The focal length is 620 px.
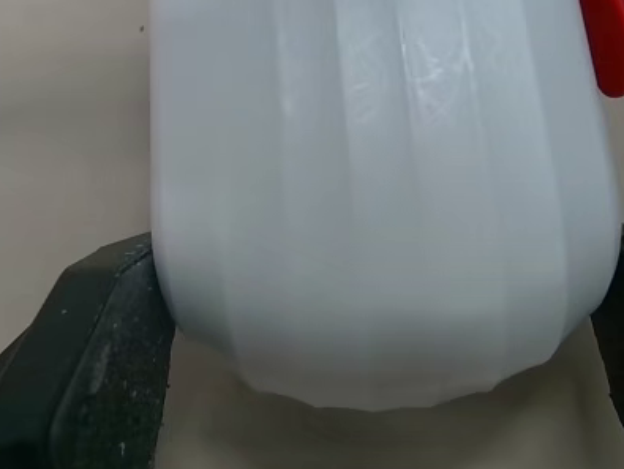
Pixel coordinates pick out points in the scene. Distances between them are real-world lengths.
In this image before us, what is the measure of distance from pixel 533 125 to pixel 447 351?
0.03 m

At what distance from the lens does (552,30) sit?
78 mm

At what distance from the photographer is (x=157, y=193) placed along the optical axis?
3.13 inches

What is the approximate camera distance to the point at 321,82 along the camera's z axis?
0.08m

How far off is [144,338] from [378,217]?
3.4 cm

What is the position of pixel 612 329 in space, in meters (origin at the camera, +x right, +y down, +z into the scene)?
(0.042, 0.013, 0.085)

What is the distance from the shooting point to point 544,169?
2.85 inches

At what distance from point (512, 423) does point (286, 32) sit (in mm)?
68

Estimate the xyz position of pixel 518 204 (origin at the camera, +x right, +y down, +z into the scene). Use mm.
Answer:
(24, -4, 71)

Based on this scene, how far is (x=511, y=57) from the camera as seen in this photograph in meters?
0.08

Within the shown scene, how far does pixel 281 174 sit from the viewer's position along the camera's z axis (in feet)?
0.24

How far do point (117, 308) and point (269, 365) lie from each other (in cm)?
1.9

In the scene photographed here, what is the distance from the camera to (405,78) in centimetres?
7.5

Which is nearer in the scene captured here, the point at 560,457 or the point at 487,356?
the point at 487,356

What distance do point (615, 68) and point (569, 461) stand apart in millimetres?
61

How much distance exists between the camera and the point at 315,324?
72mm

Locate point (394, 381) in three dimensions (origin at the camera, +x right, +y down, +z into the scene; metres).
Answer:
(0.010, 0.017, 0.074)

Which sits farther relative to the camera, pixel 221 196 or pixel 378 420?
pixel 378 420

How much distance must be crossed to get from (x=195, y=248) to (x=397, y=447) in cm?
4.7

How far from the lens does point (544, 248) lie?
0.232 ft
